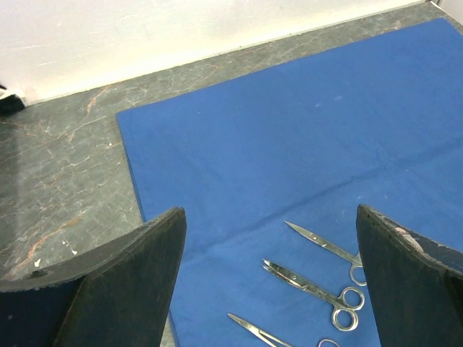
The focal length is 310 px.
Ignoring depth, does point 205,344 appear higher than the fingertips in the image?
no

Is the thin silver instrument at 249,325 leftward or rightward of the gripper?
left

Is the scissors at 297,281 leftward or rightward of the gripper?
right

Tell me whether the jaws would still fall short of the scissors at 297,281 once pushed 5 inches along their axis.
no

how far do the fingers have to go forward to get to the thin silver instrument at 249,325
0.016 metres

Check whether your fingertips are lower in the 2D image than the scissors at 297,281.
no

